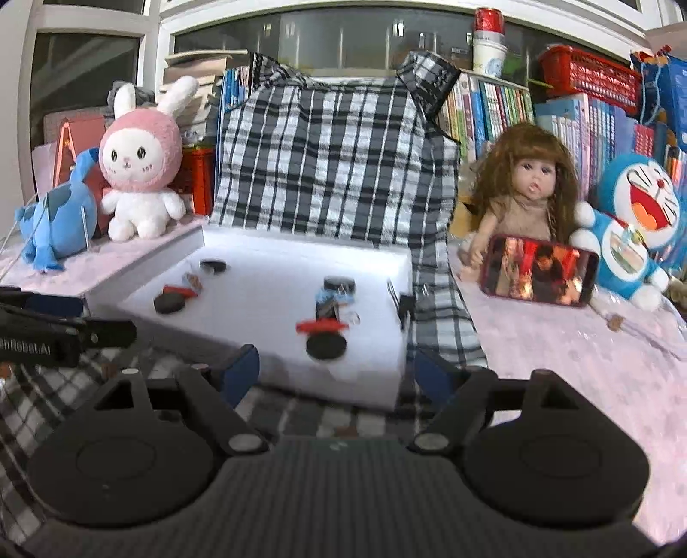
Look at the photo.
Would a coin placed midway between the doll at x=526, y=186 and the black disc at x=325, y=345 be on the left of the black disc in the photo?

No

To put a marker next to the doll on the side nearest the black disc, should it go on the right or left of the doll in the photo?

Left

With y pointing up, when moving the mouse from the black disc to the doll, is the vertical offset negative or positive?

Positive

